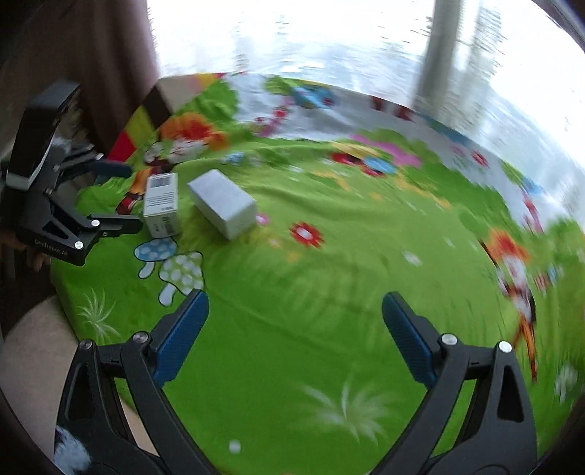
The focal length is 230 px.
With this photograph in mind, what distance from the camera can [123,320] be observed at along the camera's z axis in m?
0.163

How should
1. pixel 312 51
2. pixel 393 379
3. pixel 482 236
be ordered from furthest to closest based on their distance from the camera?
pixel 312 51 > pixel 482 236 > pixel 393 379

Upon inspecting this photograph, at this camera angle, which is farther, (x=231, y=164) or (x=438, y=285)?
(x=231, y=164)

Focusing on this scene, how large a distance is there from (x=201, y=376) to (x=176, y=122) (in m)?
0.373

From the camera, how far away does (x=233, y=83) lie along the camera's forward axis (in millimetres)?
398

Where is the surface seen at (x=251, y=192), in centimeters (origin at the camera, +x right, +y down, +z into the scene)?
(-5.7, -4.6, 28.9)

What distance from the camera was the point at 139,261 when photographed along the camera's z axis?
0.205 metres

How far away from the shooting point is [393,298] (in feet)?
0.327

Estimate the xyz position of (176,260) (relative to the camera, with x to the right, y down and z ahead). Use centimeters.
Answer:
(-12.7, 3.6, 21.6)

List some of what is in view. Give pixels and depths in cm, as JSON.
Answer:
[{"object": "barcode box", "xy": [161, 203], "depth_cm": 21.5}, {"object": "plain box", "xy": [222, 203], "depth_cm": 22.4}]

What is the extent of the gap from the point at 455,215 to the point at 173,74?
2.501 ft

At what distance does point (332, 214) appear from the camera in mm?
271

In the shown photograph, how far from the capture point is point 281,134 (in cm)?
40.2

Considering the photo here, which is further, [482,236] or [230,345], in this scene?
[482,236]

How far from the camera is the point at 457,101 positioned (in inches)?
13.17

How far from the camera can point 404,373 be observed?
15.1 cm

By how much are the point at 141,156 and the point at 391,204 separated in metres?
0.389

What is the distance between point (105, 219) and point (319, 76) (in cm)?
50.7
